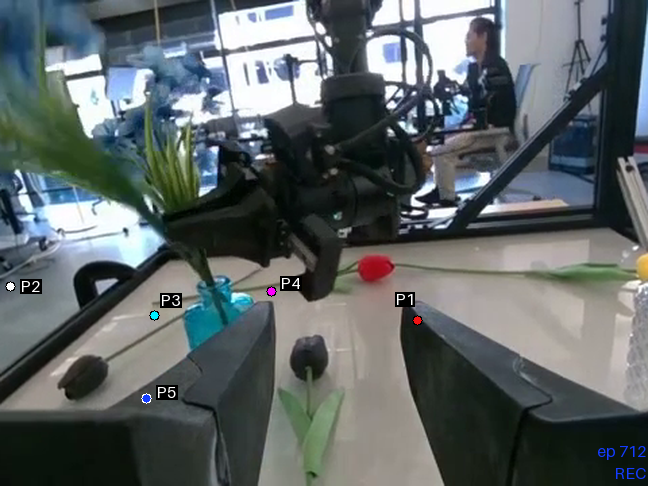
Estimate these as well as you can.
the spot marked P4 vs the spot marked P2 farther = The spot marked P2.
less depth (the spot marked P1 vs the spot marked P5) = The spot marked P5.
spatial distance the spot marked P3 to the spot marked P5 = 558mm.
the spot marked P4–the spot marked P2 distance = 3506mm.
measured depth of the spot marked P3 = 574mm.
